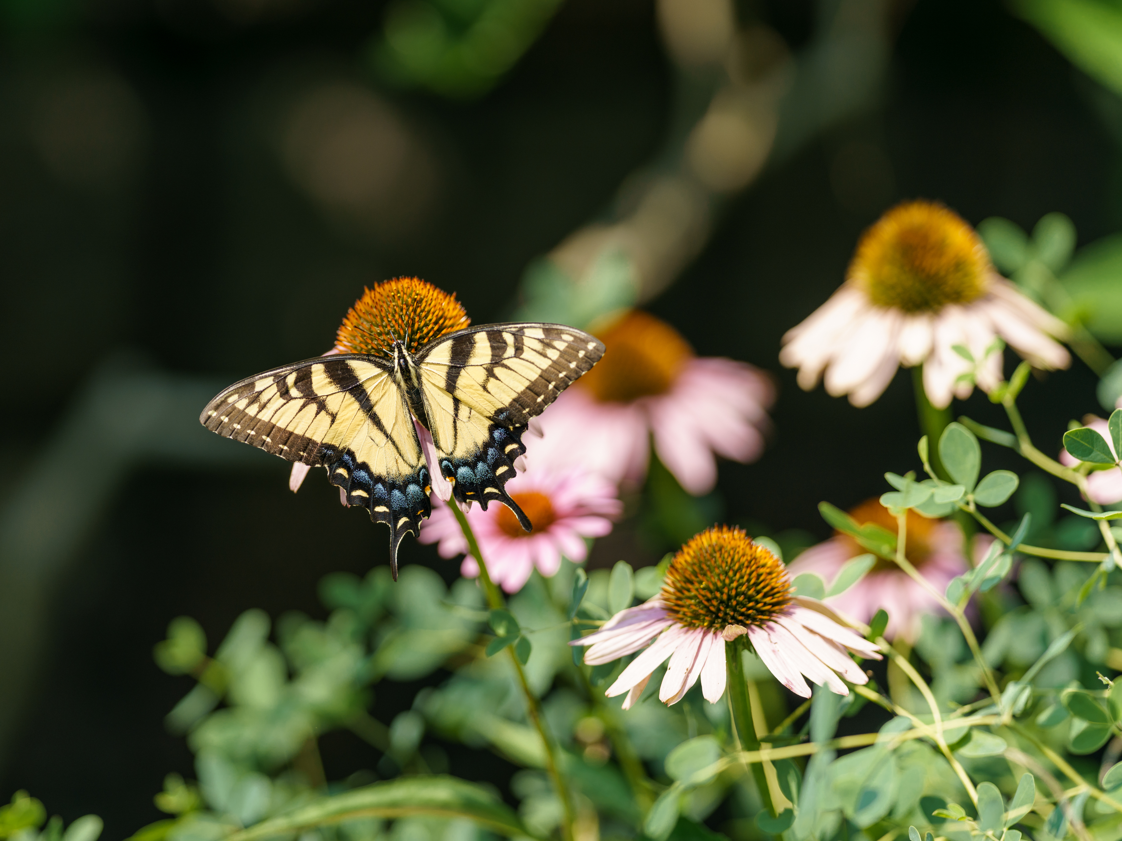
Query: How far is the green leaf at (x=381, y=808) to the flower stem at (x=530, y=700)?
1: 1.7 inches 2: 2.8 inches
Result: 1: 1.7 inches
Query: What's the actual width across the butterfly perched on flower at (x=410, y=401)?
1: 0.9 inches 2: 0.5 inches 3: 1.9 inches 4: 3.8 inches
Result: 4: 3.8 inches
